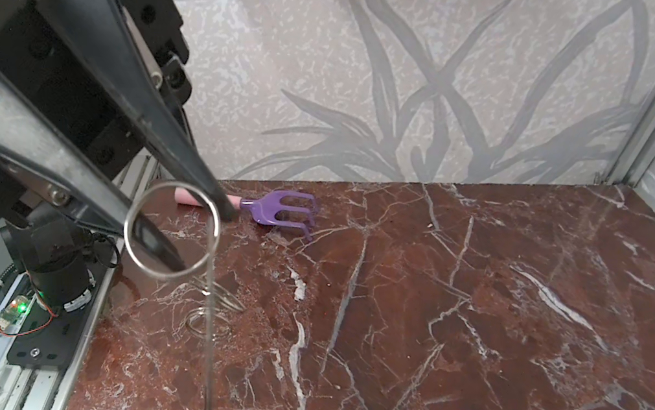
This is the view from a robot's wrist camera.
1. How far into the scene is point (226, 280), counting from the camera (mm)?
The camera is 530 mm from point (226, 280).
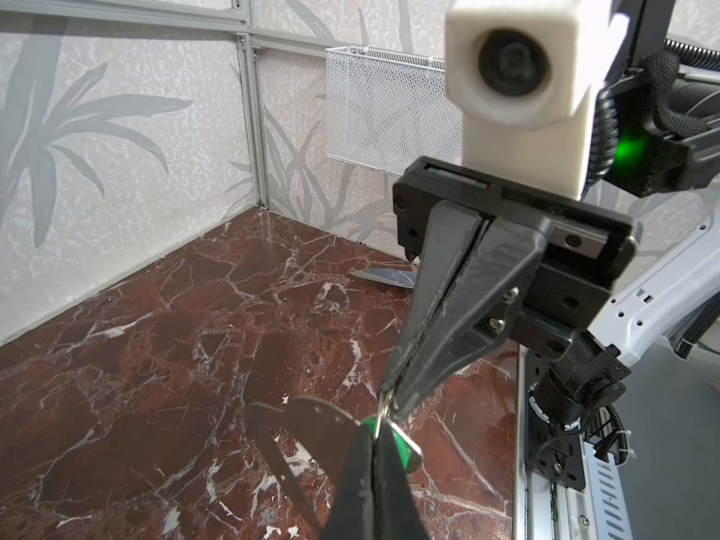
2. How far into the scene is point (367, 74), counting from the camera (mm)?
The camera is 599 mm from point (367, 74).
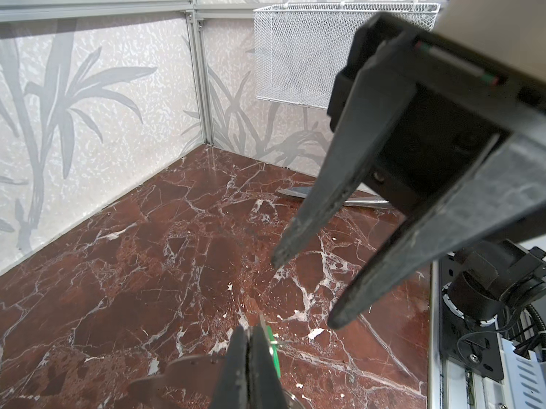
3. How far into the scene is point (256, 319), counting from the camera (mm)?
The camera is 404 mm from point (256, 319).
